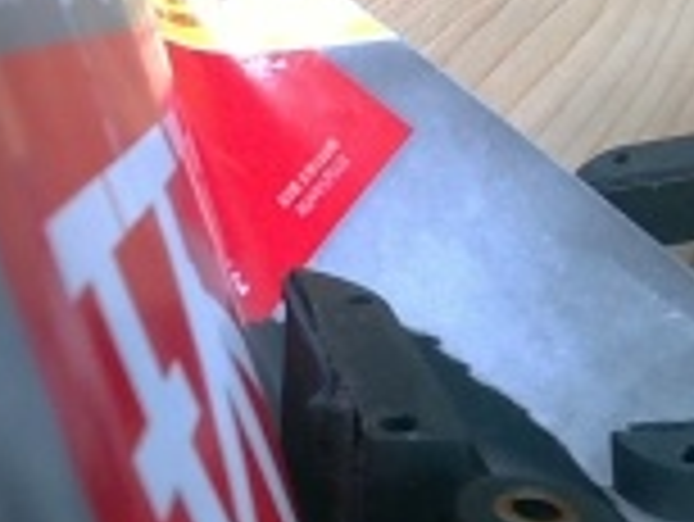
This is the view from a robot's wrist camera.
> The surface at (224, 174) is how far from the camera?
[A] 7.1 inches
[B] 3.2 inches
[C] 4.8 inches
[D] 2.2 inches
[A]
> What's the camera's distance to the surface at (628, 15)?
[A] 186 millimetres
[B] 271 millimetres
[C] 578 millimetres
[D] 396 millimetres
[B]
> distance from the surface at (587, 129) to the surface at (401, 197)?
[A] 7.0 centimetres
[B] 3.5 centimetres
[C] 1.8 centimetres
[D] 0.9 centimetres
[A]
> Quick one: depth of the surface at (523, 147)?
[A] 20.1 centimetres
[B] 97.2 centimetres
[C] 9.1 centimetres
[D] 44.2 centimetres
[A]
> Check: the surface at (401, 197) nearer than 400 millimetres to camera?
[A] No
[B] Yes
[B]
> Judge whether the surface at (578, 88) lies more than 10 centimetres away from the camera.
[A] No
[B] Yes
[B]
